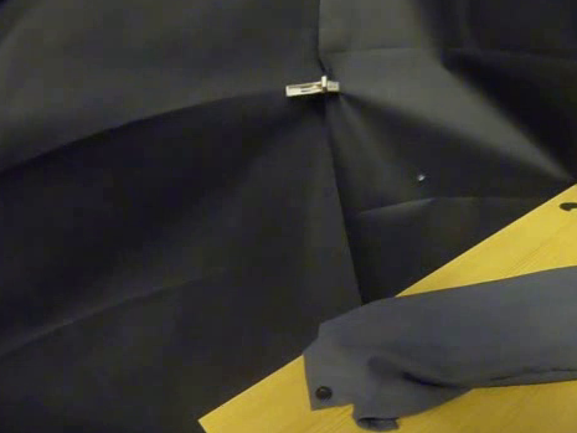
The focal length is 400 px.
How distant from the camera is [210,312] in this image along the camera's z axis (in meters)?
0.725

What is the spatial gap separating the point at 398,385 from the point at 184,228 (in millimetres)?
489

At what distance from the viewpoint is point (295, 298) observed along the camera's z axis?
0.793 meters

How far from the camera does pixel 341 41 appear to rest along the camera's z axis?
71.4 centimetres

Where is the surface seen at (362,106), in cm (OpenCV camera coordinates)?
(12.3, -23.9, 73.2)

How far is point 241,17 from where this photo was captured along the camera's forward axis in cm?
64.0

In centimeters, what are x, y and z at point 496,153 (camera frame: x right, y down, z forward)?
(37.6, -14.8, 66.7)

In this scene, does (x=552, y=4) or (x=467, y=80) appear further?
(x=467, y=80)

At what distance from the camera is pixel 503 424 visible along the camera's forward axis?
0.772ft

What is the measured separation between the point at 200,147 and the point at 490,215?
1.849 ft

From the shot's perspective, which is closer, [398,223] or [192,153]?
[192,153]

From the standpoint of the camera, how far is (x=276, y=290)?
0.773 metres

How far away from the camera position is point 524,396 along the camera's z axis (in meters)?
0.252

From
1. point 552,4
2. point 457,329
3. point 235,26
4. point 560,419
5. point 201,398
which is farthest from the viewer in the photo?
point 201,398

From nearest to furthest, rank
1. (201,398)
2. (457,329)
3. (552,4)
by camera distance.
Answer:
(457,329) < (552,4) < (201,398)

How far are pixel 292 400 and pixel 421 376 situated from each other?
0.123 metres

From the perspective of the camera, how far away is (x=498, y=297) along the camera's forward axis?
14.61 inches

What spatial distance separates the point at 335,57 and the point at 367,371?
64.2cm

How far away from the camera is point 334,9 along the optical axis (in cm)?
69.8

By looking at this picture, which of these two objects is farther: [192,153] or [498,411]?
[192,153]

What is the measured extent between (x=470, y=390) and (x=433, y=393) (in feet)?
0.110

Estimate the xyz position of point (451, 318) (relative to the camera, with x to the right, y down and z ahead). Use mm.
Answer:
(161, 117, 363)

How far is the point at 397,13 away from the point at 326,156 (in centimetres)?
35.2
